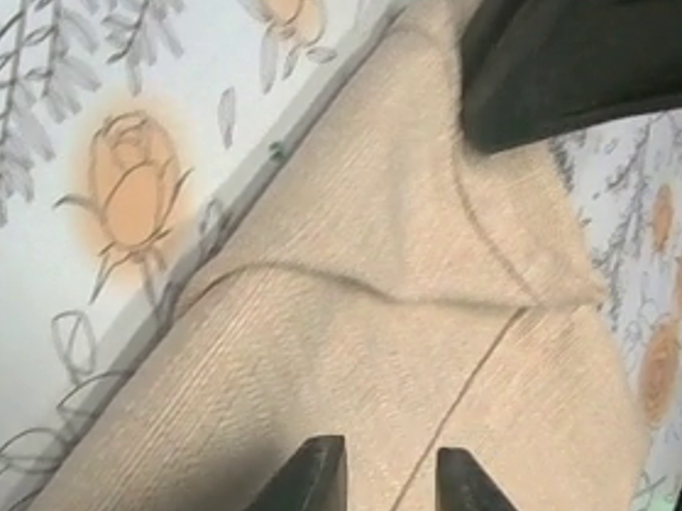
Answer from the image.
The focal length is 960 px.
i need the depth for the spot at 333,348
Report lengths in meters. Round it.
About 0.17 m
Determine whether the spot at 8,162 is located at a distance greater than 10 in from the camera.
Nope
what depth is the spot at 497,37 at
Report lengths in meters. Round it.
About 0.19 m
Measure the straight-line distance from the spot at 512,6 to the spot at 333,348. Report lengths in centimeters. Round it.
About 7 cm
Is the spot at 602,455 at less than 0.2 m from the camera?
Nope
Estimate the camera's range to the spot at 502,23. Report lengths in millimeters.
About 188 mm
